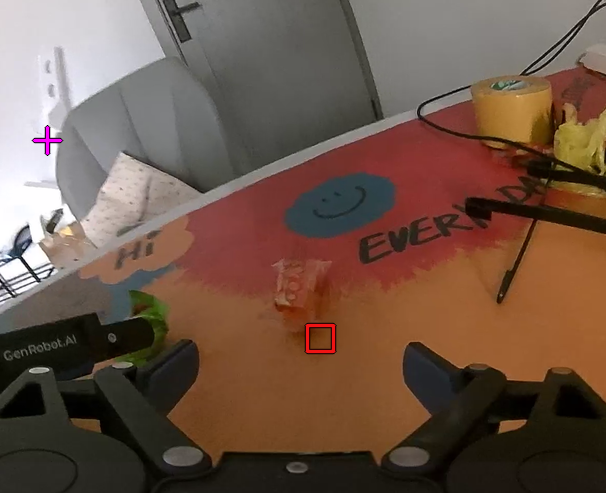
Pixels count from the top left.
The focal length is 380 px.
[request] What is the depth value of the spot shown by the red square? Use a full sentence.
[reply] The camera sees the spot shown by the red square at a depth of 21.9 cm.
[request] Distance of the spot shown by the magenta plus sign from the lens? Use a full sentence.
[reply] The depth of the spot shown by the magenta plus sign is 155.0 cm.
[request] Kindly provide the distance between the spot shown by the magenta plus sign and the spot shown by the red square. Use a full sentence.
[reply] Taking depth into account, the spot shown by the magenta plus sign and the spot shown by the red square are 192.8 cm apart.
